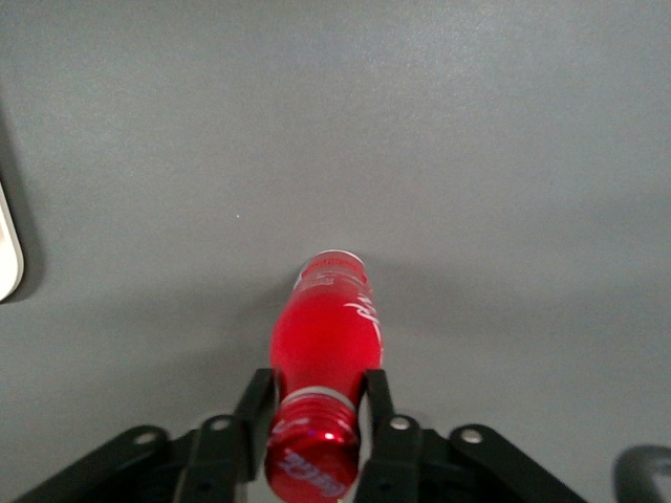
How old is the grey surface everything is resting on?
I can't tell the surface's age from a photo.
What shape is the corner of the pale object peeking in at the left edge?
Smoothly rounded
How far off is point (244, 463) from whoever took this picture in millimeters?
The distance from the camera to point (244, 463) is 113 millimeters.
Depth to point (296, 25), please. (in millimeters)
The distance between the lens and point (296, 25) is 250 millimeters.
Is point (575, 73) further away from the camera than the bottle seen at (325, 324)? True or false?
True.
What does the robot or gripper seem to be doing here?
Grasping a red bottle
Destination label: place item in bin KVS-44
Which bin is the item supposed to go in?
Bin KVS-44
